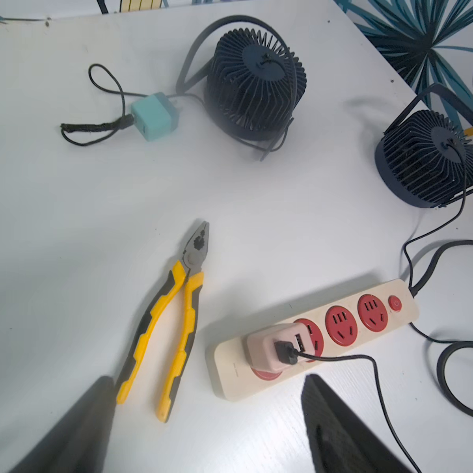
(1) Along the approach axis, how far is the plug seen at (272,345) ahead of the jaws? Give it in centimetres. No need to be exact. Spell it out.
Solution: eight centimetres
(2) Tell me the sideways offset of the plug seen at (272,345) relative to the end effector. Give it in centimetres. No need to be exact. Spell it out.
Solution: five centimetres to the right
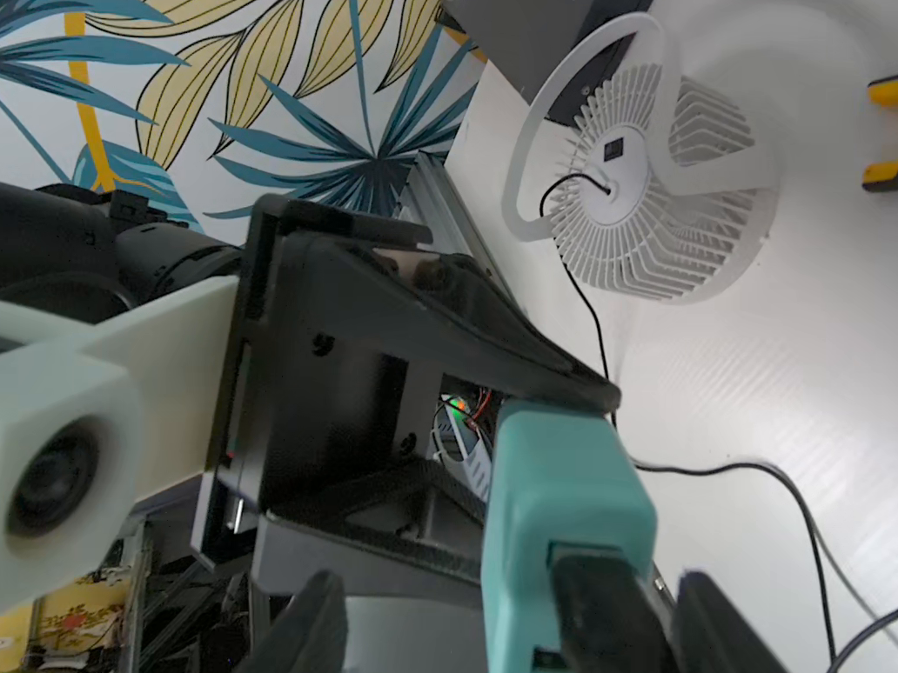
(3) Tell me the sideways offset of the teal plug relative to the end effector. Give it in centimetres. No need to be exact. Spell it out.
Solution: one centimetre to the right
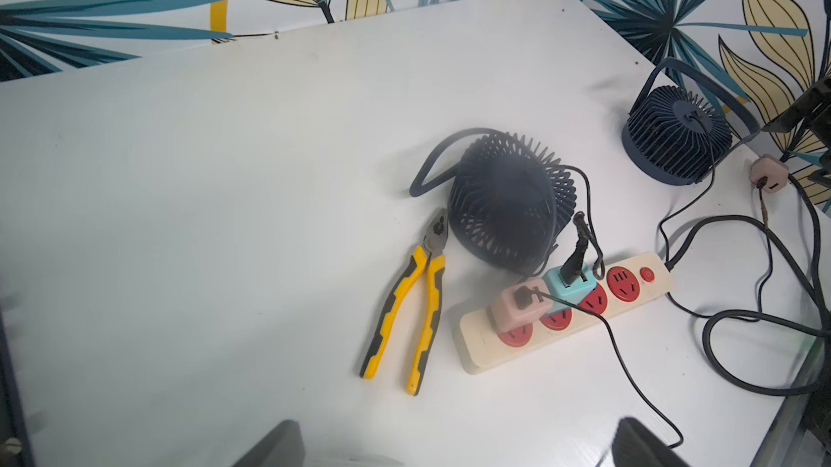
(4) Tell me the sideways offset of the power strip relative to the end effector. Give it in centimetres. No need to be exact. Spell it out.
Solution: nineteen centimetres to the right
